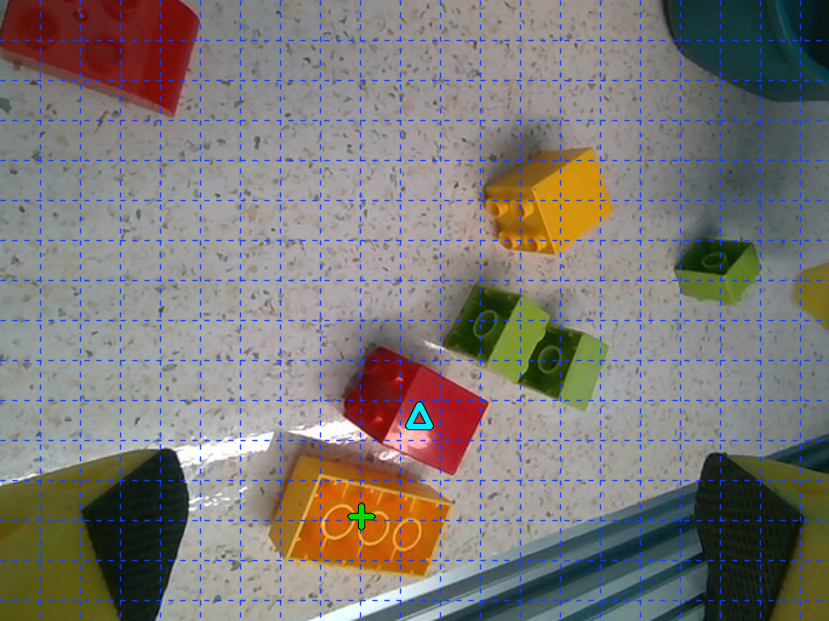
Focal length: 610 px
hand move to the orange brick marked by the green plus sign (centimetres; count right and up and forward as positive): (-2.9, -11.2, 8.7)
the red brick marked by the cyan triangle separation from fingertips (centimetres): 12.9
